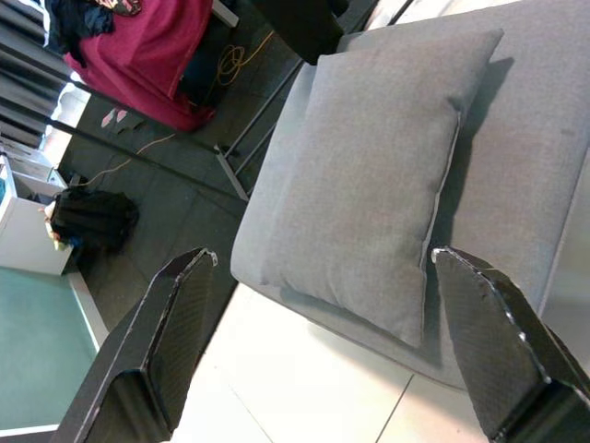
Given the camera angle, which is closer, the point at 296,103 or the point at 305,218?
the point at 305,218

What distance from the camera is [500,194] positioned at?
50.5 centimetres

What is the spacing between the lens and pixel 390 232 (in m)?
0.481

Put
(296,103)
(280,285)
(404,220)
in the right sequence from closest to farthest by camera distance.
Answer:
(404,220) < (280,285) < (296,103)

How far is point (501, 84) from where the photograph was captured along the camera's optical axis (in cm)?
54.6

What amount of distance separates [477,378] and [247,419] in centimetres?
121.7

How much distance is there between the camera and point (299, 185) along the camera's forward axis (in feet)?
1.955

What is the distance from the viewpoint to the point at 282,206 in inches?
24.32

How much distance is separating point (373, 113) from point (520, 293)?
48.3 centimetres

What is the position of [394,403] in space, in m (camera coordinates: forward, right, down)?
(0.888, 0.220, 0.428)

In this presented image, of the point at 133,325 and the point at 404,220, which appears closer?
the point at 133,325

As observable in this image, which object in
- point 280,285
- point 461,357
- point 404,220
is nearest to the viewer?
point 461,357

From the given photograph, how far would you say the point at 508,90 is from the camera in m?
0.538

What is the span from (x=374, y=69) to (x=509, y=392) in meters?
0.544

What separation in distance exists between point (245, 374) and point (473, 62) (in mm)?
1062

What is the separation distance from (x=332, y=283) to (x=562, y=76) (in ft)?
1.340

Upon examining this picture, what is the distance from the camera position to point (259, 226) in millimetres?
796

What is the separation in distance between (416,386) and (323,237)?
1.752 feet

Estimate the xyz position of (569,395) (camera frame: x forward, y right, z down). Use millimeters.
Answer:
(64, 45, 29)

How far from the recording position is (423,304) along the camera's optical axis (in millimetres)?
474

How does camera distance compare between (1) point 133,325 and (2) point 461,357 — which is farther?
(2) point 461,357

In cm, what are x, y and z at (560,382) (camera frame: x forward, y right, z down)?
(6.5, 4.4, 2.8)

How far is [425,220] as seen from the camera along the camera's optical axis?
1.562 feet
